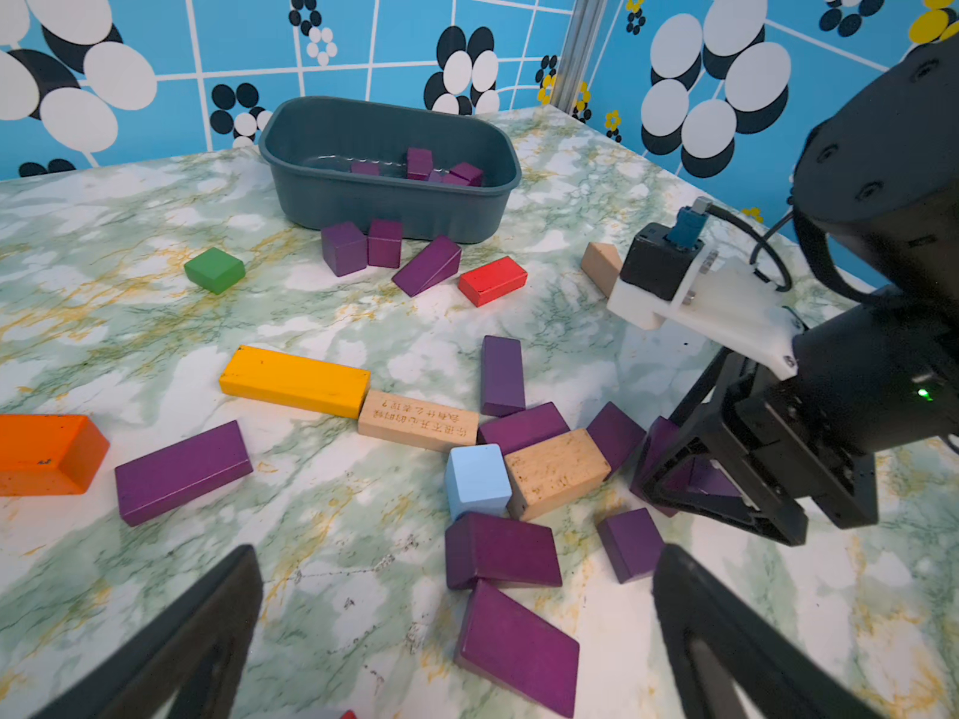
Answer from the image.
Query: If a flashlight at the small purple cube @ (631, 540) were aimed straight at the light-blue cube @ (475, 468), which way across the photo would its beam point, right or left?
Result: left
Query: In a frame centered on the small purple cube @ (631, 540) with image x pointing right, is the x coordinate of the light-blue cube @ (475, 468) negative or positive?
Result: negative
